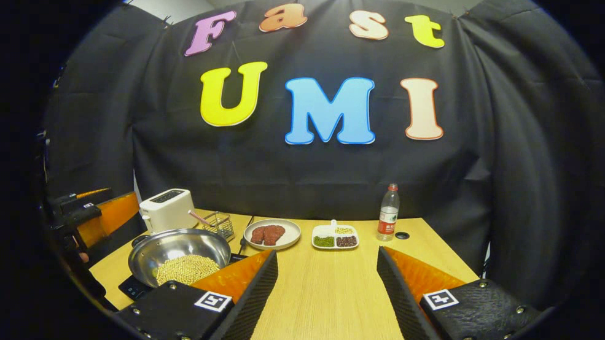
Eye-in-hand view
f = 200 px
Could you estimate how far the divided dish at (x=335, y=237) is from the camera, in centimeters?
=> Approx. 64 centimeters.
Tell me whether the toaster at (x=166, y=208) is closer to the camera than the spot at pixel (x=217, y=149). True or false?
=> True.
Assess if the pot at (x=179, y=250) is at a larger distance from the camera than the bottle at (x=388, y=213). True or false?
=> False.
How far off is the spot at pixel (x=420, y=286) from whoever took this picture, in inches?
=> Approx. 3 inches.
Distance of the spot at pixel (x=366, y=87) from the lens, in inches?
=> Approx. 27 inches.
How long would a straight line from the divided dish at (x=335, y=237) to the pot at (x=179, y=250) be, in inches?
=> Approx. 20 inches.
